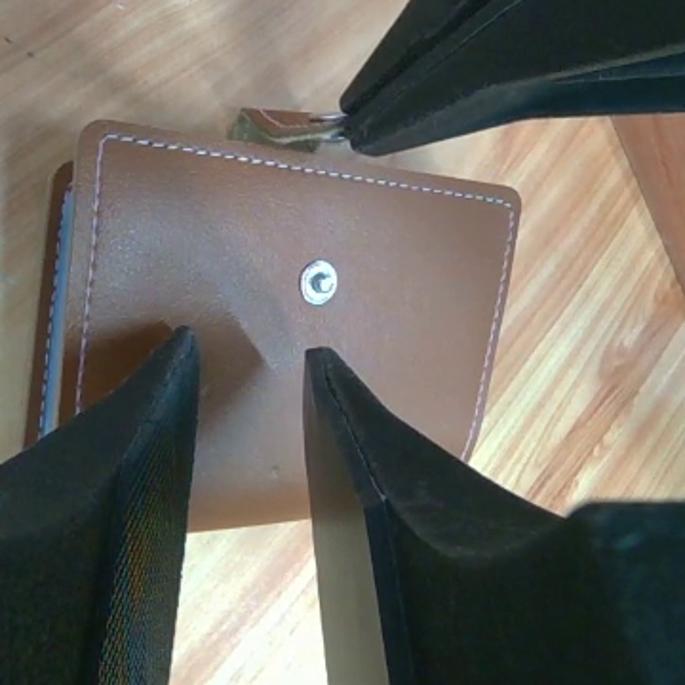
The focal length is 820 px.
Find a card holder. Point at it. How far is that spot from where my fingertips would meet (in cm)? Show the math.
Where the fingertips would meet: pixel (244, 360), depth ~ 14.9 cm
Card holder: pixel (286, 250), depth ~ 15.9 cm
Forward = object depth - fingertip depth = 15.9 - 14.9 = 1.0 cm
Right of the fingertips ~ 0.8 cm
Down from the fingertips ~ -2.0 cm
Total distance = sqrt(forward**2 + right**2 + down**2) = sqrt(1.0**2 + 0.8**2 + (-2.0)**2) = 2.4 cm
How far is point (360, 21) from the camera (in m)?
0.20
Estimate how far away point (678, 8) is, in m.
0.08
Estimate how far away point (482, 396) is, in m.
0.19
